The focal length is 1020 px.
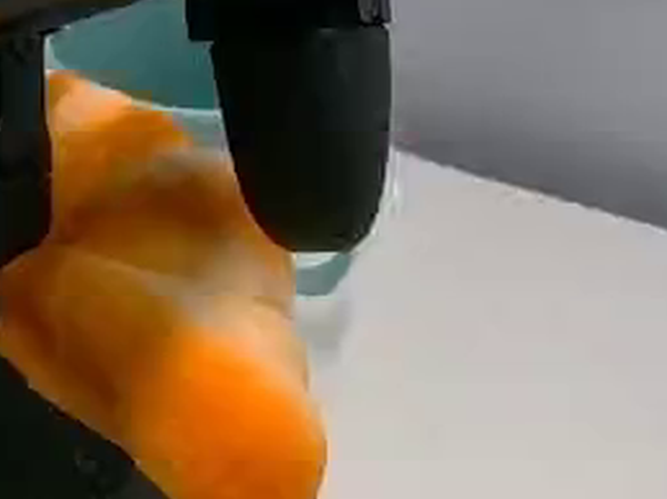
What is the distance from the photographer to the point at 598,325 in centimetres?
41.3

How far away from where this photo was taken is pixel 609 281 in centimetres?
43.9

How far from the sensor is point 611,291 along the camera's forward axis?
434 millimetres

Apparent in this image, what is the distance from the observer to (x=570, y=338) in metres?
0.401

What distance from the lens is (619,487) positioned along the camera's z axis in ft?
1.125

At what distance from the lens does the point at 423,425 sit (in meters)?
0.346

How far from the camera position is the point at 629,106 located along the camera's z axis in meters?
0.481
